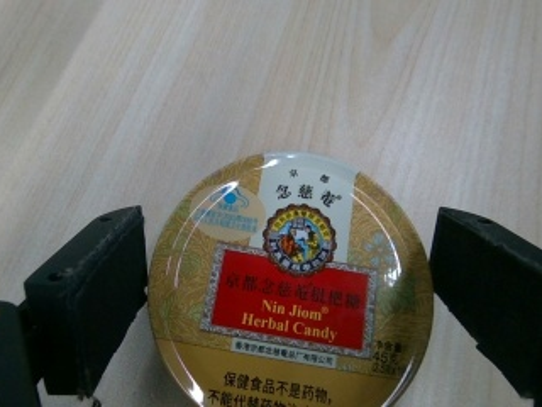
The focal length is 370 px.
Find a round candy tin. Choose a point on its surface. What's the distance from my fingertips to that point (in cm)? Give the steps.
Where the fingertips would meet: at (287, 228), depth ≈ 11.4 cm
Round candy tin: at (292, 287), depth ≈ 8.9 cm
Forward = object depth − fingertip depth = 8.9 − 11.4 = -2.5 cm
Right of the fingertips ≈ -0.1 cm
Down from the fingertips ≈ 1.3 cm
Straight-line distance = √(forward² + right² + down²) = √((-2.5)² + (-0.1)² + 1.3²) = 2.8 cm
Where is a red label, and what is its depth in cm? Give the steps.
Position in the image: (271, 302)
Edges: (218, 287), (365, 312)
Span in the image = √((365 − 218)² + (312 − 287)²) = 149 px
True span ≈ 3.6 cm
Depth = focal length × true span / span in the image = 370 × 3.6 / 149 = 8.9 cm
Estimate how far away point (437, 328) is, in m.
0.11
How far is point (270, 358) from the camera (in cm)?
8.5
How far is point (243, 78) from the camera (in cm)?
13.0
